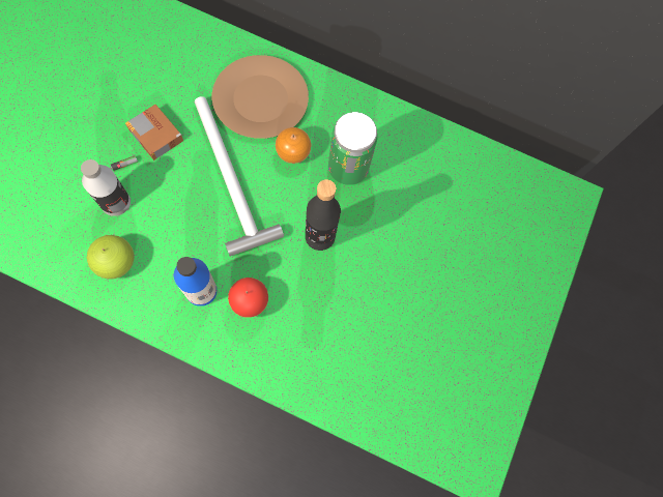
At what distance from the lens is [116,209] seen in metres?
1.115

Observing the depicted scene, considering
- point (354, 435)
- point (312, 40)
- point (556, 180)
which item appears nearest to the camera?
point (354, 435)

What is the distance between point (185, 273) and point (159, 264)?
0.200 meters

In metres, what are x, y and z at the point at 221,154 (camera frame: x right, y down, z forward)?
(-0.219, -0.187, 1.166)

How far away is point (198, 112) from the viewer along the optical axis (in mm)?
1206

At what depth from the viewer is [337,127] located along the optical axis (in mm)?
1058

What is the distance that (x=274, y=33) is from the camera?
150.0 cm

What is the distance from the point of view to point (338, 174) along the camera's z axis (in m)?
1.155

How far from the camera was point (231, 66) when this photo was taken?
124.4 centimetres

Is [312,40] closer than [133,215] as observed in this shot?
No

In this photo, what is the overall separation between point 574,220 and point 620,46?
1.116 feet

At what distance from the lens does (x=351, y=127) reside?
1059 mm

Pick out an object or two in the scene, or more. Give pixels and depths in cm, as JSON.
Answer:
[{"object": "hammer", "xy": [234, 188], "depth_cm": 114.5}, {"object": "bottle", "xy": [195, 281], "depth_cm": 97.0}, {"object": "jar", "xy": [352, 148], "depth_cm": 104.7}]

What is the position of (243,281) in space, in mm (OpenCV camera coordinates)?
(-157, 59, 1054)

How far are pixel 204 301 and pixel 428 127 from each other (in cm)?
58.9

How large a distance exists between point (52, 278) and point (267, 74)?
0.597 m

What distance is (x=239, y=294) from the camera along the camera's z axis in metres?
1.040

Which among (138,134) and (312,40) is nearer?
(138,134)
